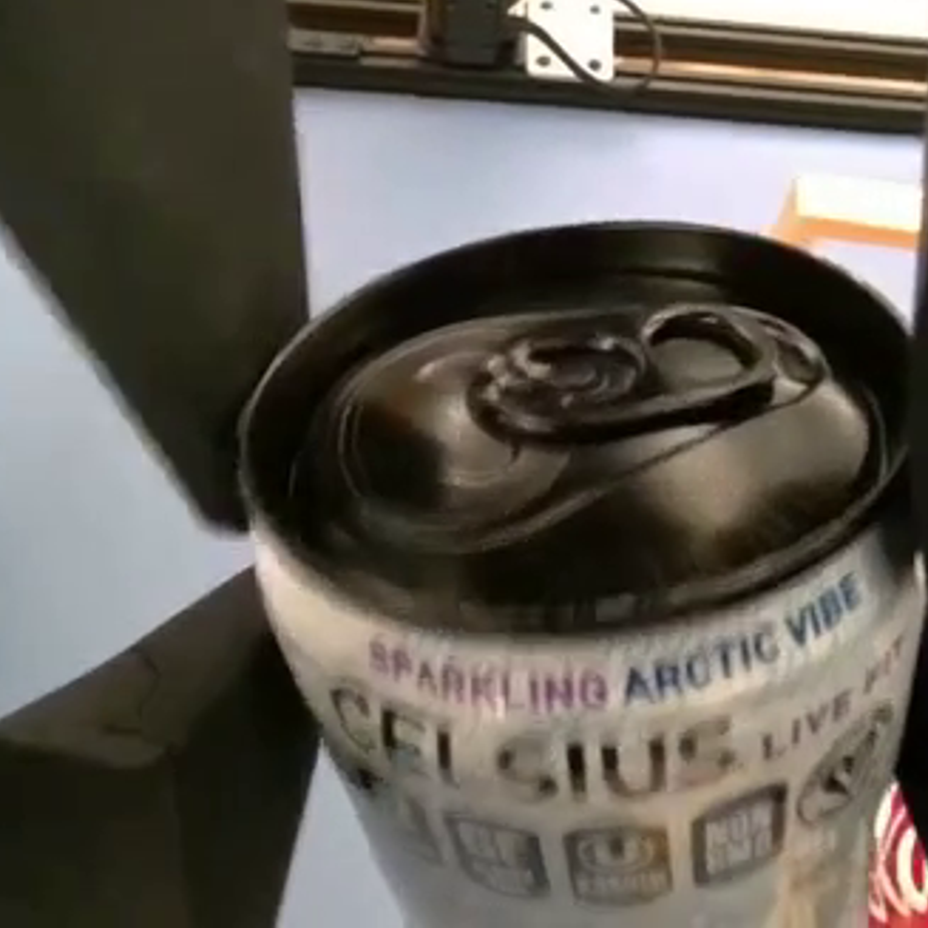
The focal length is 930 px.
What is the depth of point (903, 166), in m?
0.551
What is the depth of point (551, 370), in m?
0.076
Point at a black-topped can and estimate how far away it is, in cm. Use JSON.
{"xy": [591, 577], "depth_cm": 6.5}
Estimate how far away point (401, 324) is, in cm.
8.6
